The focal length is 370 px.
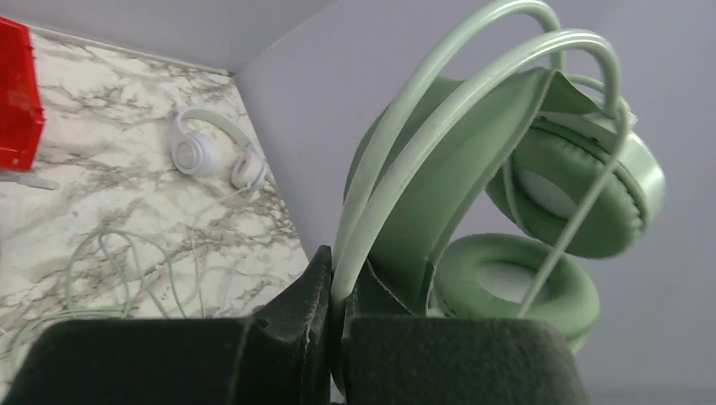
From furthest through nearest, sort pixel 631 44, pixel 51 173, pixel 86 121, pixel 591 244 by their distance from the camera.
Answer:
pixel 631 44
pixel 86 121
pixel 51 173
pixel 591 244

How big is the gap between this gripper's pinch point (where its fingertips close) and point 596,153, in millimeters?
134

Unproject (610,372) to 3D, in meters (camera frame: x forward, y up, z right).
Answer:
(0.703, -0.323, 0.484)

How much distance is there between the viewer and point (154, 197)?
2.013ft

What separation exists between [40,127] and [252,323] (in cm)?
56.2

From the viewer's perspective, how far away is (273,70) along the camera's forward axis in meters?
0.907

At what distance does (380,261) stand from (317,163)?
2.588ft

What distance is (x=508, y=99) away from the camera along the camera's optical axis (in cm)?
11.3

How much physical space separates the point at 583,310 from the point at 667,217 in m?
0.574

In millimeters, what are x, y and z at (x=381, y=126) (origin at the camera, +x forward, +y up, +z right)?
(103, 23, 6)

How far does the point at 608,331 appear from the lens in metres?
0.693

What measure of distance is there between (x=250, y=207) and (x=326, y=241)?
0.214 metres

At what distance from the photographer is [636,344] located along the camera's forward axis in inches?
26.68

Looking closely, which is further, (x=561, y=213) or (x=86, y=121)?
(x=86, y=121)

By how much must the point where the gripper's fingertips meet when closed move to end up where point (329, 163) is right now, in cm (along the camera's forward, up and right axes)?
(73.4, 12.4, -6.9)

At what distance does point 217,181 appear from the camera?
29.50 inches

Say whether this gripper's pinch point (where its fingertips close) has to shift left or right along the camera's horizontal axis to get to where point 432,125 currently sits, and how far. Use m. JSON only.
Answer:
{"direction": "right", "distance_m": 0.026}

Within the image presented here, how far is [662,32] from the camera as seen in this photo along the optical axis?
59.6 centimetres

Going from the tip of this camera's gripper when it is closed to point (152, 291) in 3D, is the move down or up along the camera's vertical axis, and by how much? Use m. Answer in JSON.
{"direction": "down", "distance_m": 0.111}

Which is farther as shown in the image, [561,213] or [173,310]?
[173,310]

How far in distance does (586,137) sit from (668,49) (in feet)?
2.011

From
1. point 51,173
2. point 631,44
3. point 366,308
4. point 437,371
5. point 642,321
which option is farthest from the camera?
point 642,321

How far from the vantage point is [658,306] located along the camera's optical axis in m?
0.654

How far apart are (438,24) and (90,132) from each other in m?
0.653

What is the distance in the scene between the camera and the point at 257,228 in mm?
800

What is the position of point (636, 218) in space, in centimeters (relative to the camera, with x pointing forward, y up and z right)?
(18.1, -0.6, 13.8)

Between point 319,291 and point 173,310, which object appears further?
point 173,310
